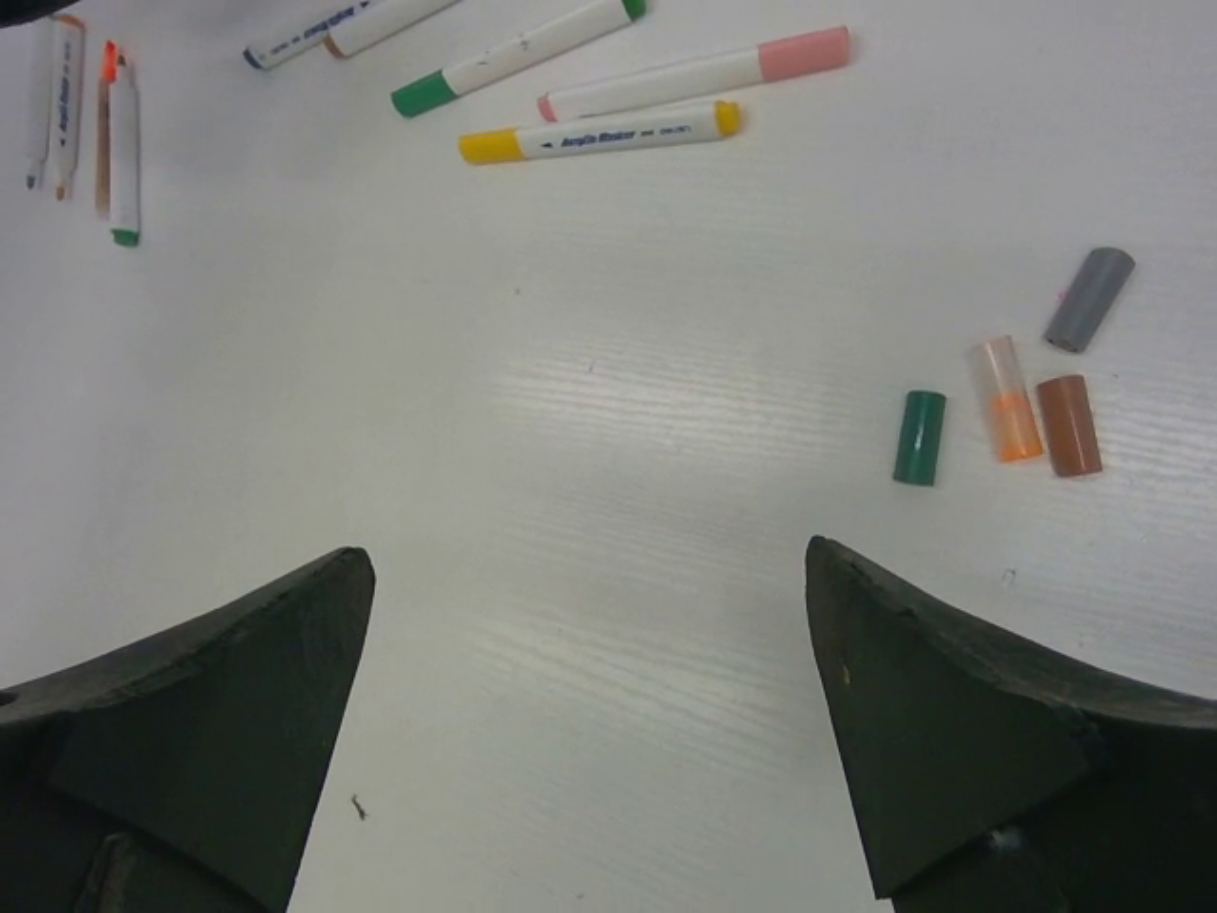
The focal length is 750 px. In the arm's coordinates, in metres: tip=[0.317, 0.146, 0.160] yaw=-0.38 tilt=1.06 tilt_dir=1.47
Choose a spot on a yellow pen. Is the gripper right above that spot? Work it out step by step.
Yellow pen: at (599, 134)
Going straight down, the gripper lands at: (759, 554)
Error right in the picture: about -0.053 m
Error up in the picture: about 0.164 m
Picture right, in the arm's axes = (cos(yaw), sin(yaw)) = (cos(-0.38), sin(-0.38)) = (0.929, -0.371)
Picture up, in the arm's axes = (-sin(yaw), cos(yaw)) = (0.371, 0.929)
Move = error right * picture right + error up * picture up = -0.053 * (0.929, -0.371) + 0.164 * (0.371, 0.929) = (0.012, 0.172) m
New position = tip + move = (0.317, 0.146) + (0.012, 0.172) = (0.329, 0.318) m
Length of the move = sqrt(0.012^2 + 0.172^2) = 0.172 m
Lined up (within 0.02 m)? 0.172 >= 0.02, so no
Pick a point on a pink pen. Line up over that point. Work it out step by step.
Pink pen: at (695, 73)
Going straight down, the gripper lands at: (759, 554)
Error right in the picture: about -0.013 m
Error up in the picture: about 0.178 m
Picture right, in the arm's axes = (cos(yaw), sin(yaw)) = (cos(-0.38), sin(-0.38)) = (0.929, -0.371)
Picture up, in the arm's axes = (-sin(yaw), cos(yaw)) = (0.371, 0.929)
Move = error right * picture right + error up * picture up = -0.013 * (0.929, -0.371) + 0.178 * (0.371, 0.929) = (0.054, 0.170) m
New position = tip + move = (0.317, 0.146) + (0.054, 0.170) = (0.371, 0.316) m
Length of the move = sqrt(0.054^2 + 0.170^2) = 0.178 m
Lined up already (within 0.02 m)? 0.178 >= 0.02, so no
